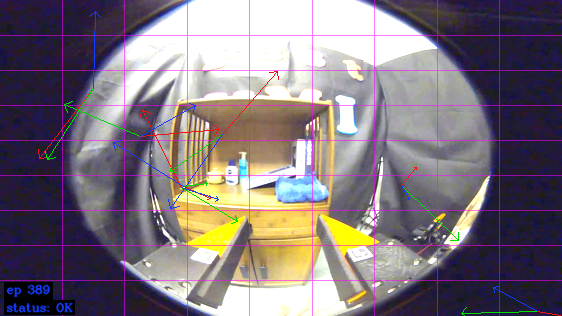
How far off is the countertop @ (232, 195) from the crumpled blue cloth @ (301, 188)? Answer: 0.259 m
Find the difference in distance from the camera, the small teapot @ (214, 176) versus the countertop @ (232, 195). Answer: 0.151 m
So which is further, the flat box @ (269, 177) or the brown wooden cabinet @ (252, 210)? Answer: the flat box
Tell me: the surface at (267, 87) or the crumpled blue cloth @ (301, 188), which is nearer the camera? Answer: the crumpled blue cloth @ (301, 188)
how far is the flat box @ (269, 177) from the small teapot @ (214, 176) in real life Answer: 0.274 m
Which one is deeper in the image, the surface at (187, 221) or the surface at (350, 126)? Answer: the surface at (350, 126)
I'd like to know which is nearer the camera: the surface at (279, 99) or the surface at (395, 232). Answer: the surface at (279, 99)
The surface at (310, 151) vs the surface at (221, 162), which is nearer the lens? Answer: the surface at (310, 151)
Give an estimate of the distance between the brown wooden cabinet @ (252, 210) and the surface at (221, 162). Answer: 0.463 m
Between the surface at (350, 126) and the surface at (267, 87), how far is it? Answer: 0.628 m
